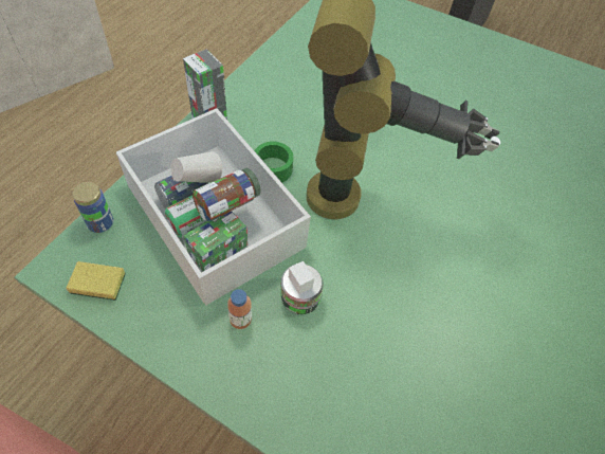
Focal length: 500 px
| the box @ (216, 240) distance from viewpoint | 1.021 meters |
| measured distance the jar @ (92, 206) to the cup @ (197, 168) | 0.235 meters |
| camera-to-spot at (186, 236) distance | 1.022 meters |
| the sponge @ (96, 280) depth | 1.009 meters |
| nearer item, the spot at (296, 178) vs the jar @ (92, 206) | The jar @ (92, 206) |
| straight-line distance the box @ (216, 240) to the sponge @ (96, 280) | 0.263 meters |
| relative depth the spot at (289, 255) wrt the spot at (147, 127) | -1.443 meters |
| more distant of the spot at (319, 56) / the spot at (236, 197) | The spot at (236, 197) |
